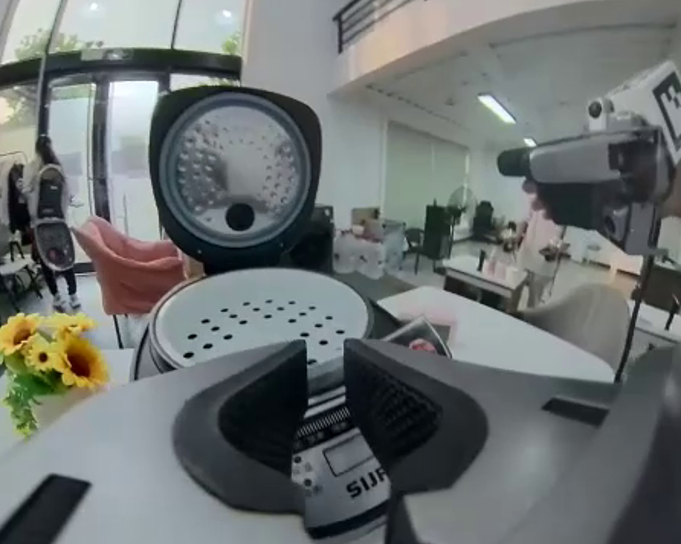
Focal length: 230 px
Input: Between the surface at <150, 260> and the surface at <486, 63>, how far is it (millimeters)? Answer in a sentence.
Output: The direct distance between the surface at <486, 63> and the surface at <150, 260> works out to 4052 millimeters.
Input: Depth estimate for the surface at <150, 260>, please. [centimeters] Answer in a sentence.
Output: Seen from the camera, the surface at <150, 260> lies at a depth of 152.9 centimeters.
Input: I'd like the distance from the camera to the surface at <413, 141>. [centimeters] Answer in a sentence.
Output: The estimated depth of the surface at <413, 141> from the camera is 402.3 centimeters.
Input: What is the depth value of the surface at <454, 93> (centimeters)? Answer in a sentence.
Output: The distance between the lens and the surface at <454, 93> is 282.8 centimeters.
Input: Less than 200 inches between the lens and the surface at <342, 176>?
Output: yes
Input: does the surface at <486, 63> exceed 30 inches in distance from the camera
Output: yes
